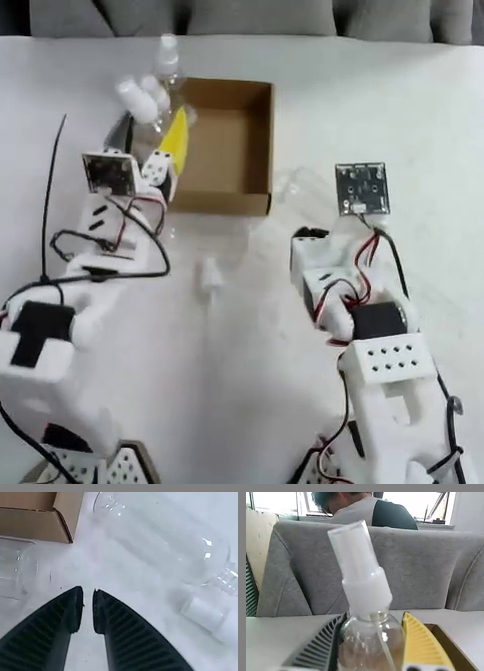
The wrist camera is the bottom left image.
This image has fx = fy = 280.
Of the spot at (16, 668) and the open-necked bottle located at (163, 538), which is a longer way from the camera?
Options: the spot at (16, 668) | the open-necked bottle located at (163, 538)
the open-necked bottle located at (163, 538)

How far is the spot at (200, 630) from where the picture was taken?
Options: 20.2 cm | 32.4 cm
20.2 cm

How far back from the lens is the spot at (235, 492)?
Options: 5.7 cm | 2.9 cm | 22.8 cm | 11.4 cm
22.8 cm

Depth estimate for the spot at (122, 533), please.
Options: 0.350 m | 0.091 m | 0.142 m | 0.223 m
0.223 m

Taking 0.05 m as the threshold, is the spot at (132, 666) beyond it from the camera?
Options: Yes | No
Yes

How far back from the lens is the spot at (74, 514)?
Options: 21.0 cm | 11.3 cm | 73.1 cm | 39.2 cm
21.0 cm

